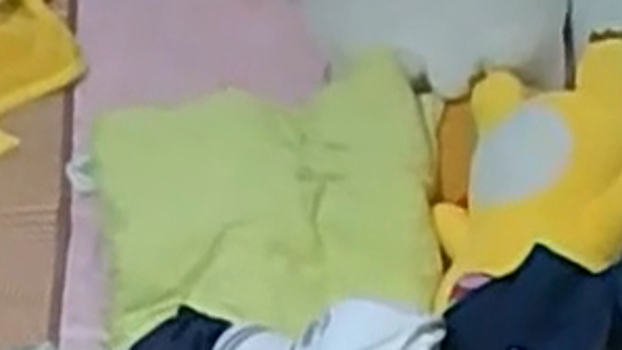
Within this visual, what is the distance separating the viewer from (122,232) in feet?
5.536

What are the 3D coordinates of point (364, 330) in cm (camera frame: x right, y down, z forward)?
(5.1, 15.0, 138.1)

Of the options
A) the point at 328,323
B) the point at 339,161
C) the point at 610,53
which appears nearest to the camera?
the point at 328,323

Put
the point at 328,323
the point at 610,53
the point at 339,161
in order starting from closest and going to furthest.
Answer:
the point at 328,323 < the point at 610,53 < the point at 339,161

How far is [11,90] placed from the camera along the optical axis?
73.34 inches

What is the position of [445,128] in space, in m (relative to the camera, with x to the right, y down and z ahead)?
(0.161, -0.056, 1.717)

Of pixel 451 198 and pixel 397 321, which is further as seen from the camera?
pixel 451 198

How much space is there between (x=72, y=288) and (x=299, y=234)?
0.278 metres

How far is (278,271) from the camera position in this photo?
158.0cm

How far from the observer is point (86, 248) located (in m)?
1.663

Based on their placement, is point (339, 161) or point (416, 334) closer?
point (416, 334)

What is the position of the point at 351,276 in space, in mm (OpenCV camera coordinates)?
(46, 113, 1609)

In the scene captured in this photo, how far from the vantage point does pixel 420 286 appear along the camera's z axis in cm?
157.8

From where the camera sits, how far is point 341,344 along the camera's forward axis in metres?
1.371

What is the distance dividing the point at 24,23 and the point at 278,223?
0.512m

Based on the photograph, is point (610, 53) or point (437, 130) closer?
point (610, 53)

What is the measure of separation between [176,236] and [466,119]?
0.368 m

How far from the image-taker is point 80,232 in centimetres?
170.6

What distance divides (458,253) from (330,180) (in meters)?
0.170

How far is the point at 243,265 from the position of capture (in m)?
1.624

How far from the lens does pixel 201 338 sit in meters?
1.431

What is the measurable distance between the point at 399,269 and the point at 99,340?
0.341 metres

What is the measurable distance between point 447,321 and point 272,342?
0.604 ft
